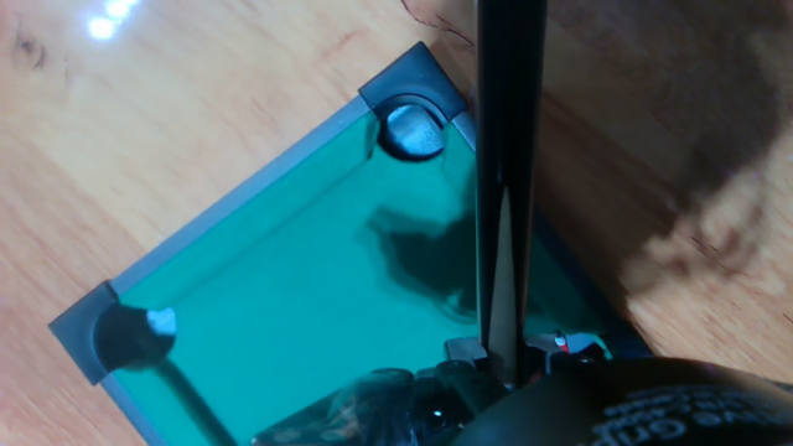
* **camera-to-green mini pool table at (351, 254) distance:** 12in
